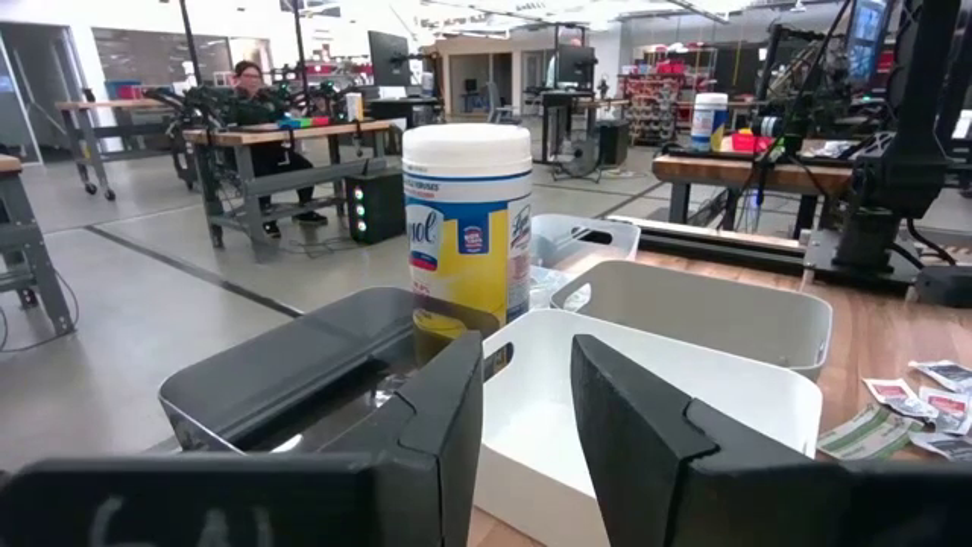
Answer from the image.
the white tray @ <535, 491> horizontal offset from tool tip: right by 14 mm
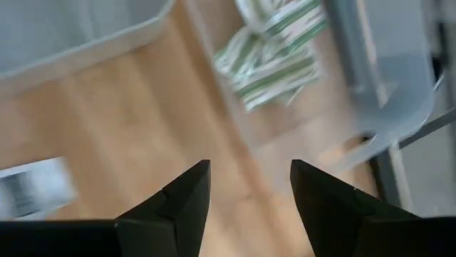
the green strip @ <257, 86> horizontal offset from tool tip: right by 12 mm
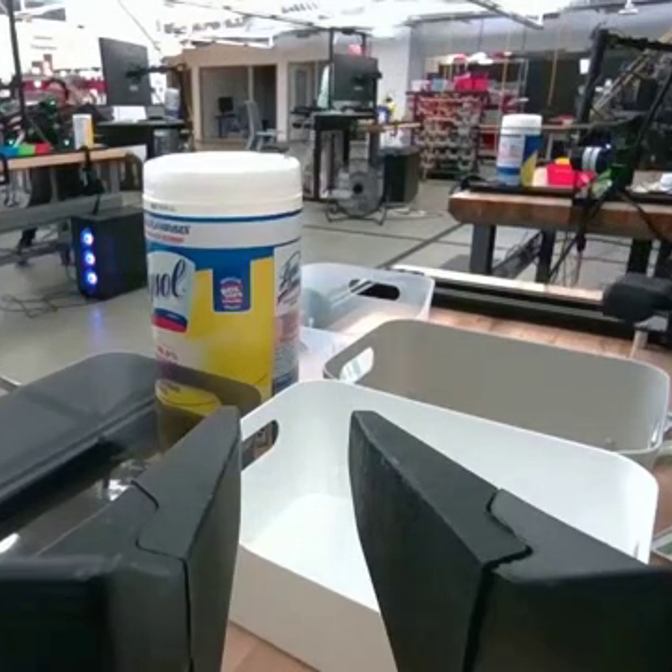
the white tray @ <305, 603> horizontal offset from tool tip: right by 14 mm
